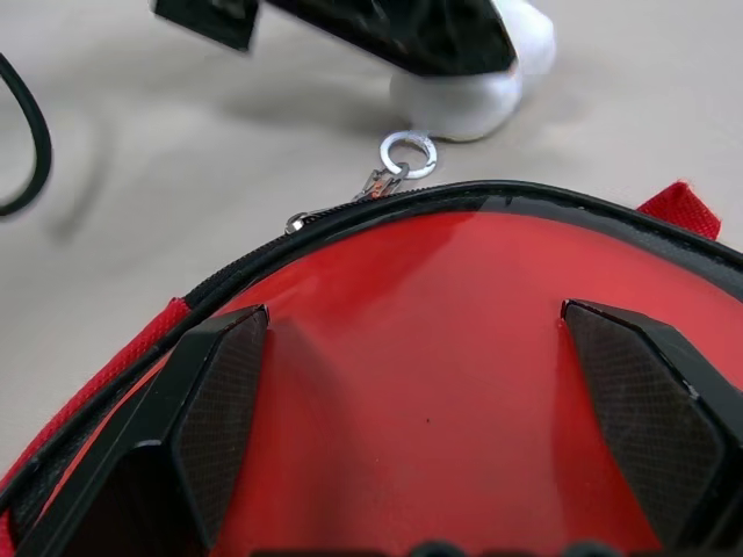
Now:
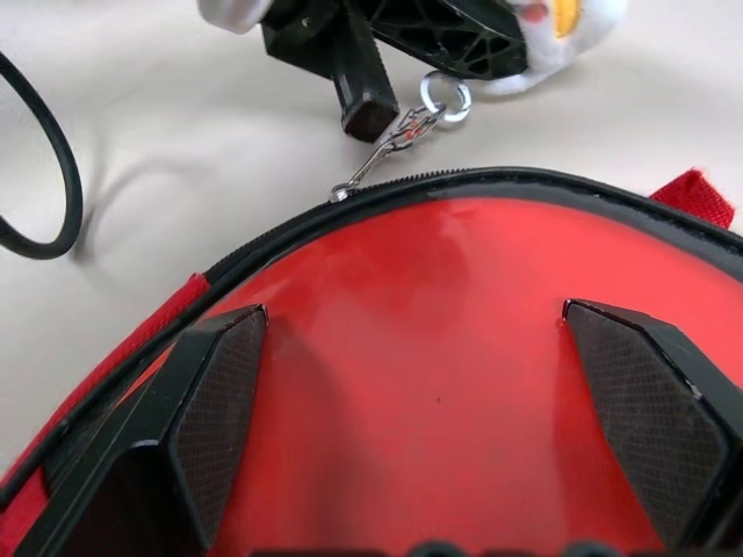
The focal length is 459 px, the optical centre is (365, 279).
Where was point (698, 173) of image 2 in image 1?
[684, 185]
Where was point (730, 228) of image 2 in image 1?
[717, 239]
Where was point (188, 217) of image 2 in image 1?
[170, 238]
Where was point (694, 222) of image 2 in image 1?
[684, 233]
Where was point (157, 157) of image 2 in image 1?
[139, 177]
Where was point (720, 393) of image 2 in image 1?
on the gripper
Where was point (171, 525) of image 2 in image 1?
on the gripper
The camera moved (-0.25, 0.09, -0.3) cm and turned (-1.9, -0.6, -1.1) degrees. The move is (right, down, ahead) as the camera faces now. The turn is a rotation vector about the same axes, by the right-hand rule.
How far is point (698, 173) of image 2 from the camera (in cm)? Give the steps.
In image 1: (684, 185)
Lens distortion: small
Without the rotation = (684, 185) rotated by (1.9, 0.6, 1.1) degrees = (695, 175)
Shift in x = 695 - 698 = -3 px, too small to triangulate
Depth by eye ≈ 13.7 cm
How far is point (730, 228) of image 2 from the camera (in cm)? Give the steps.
In image 1: (717, 239)
Lens distortion: small
Without the rotation = (717, 239) rotated by (1.9, 0.6, 1.1) degrees = (727, 230)
Shift in x = 727 - 730 = -3 px, too small to triangulate
Depth by eye ≈ 14.1 cm
